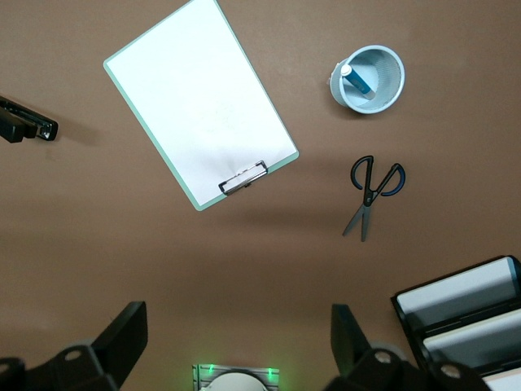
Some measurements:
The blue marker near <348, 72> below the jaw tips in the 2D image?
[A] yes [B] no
B

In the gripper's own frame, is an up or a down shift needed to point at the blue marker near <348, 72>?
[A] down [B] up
B

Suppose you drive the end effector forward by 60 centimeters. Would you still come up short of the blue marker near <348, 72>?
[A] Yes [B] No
B

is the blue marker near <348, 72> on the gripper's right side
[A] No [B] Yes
B

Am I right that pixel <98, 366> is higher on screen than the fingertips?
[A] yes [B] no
B

